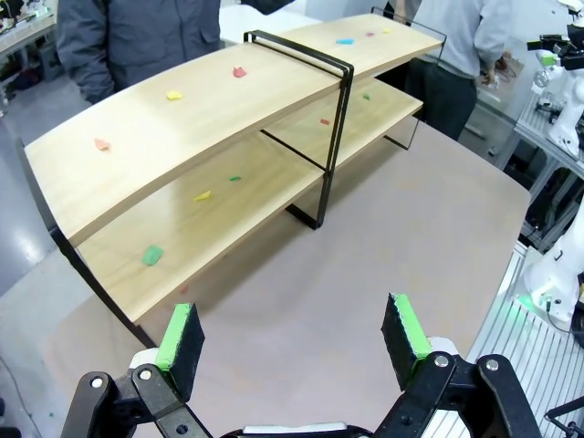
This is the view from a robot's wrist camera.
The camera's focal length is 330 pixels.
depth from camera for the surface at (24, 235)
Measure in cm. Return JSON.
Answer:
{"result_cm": 148.9}
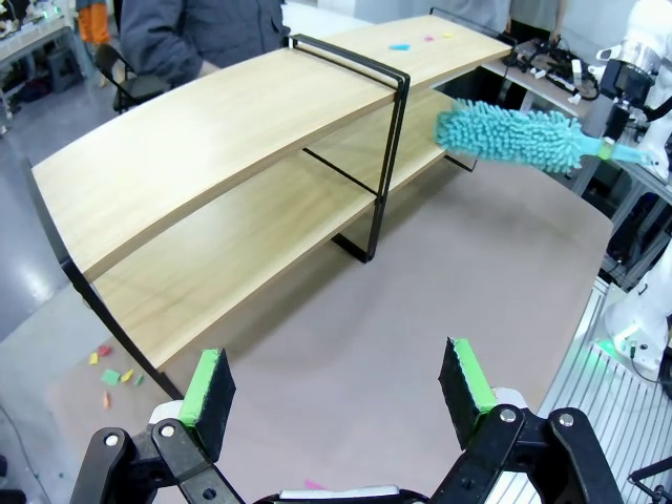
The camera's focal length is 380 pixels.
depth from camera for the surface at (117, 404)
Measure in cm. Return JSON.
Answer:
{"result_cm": 49.3}
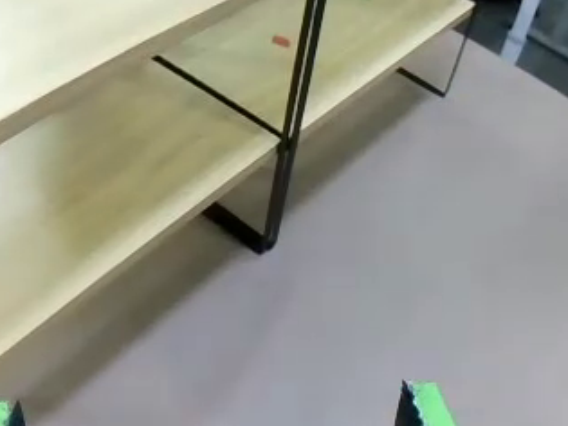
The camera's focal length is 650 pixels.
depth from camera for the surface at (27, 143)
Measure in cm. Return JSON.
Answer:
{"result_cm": 53.6}
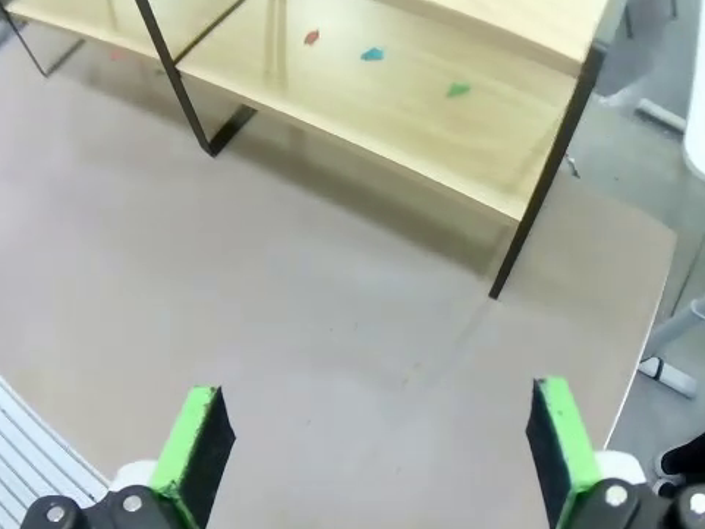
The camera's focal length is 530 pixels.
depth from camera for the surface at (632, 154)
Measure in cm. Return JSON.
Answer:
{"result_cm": 168.1}
